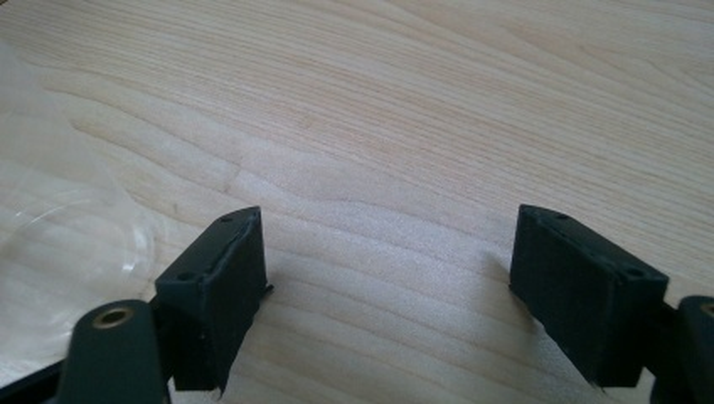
Input: Depth of the cup at (59, 244) from the viewer (m)? Return JSON.
Output: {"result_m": 0.109}
Input: Depth reading at pixel (282, 182) (m)? Return JSON.
Output: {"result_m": 0.121}
Input: Give me the range from the camera to pixel (649, 86). Use m. Return JSON.
Output: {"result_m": 0.143}
Input: Quick one: depth of pixel (283, 212) (m)? Return JSON.
Output: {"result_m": 0.115}
Input: Could you tell me how far apart pixel (273, 229) and the cup at (59, 244) really are (m)? Return JSON.
Output: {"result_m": 0.064}
Input: What is the distance between the camera and pixel (273, 229) (m)? Return JSON.
Output: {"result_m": 0.112}
